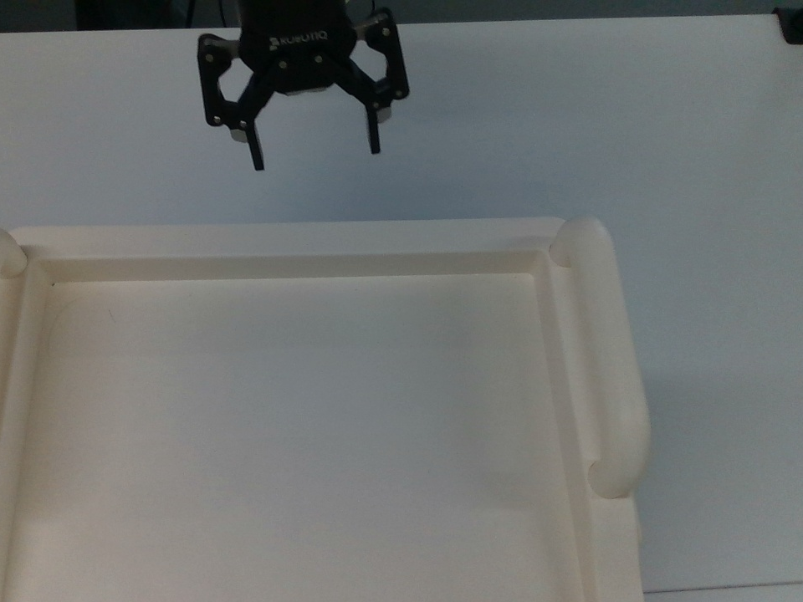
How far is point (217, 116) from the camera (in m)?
0.552
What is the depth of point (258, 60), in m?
0.528
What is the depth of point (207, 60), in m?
0.523
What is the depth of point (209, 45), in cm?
52.0
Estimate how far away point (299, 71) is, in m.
0.536
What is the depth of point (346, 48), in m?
0.528
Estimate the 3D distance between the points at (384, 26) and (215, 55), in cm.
12.0
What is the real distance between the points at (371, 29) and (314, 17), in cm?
5.6
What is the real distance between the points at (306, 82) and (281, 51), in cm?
2.9
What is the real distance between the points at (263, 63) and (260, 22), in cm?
4.2
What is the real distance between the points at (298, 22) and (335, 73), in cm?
5.7
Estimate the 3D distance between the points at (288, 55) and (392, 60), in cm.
7.5
